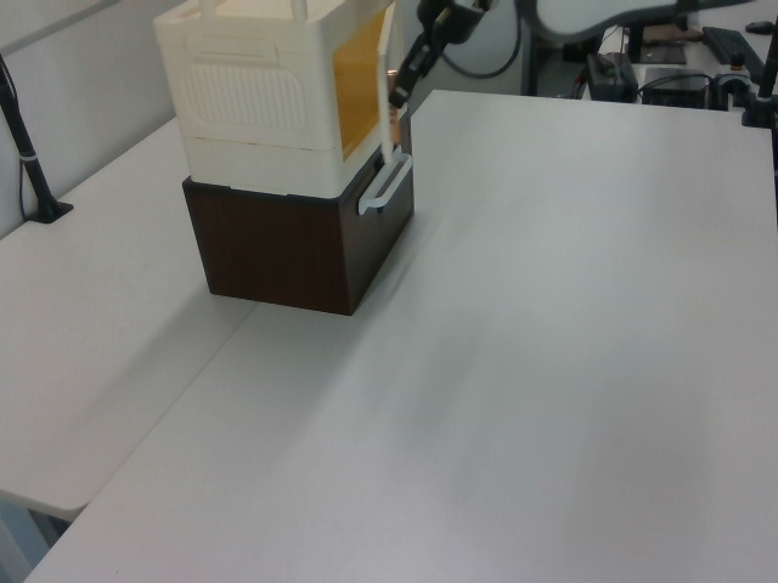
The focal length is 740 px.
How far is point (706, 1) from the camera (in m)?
0.73
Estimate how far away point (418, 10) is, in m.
0.91
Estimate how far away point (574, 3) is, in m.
0.74
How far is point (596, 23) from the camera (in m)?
0.76
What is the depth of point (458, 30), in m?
0.89
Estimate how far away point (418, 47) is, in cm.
91.5
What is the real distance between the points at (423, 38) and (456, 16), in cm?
5.2
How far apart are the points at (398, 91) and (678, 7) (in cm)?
37.3
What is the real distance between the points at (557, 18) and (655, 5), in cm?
9.7
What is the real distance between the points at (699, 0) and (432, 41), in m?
0.31
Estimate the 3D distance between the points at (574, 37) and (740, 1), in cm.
16.1
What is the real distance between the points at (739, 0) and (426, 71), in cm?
37.3
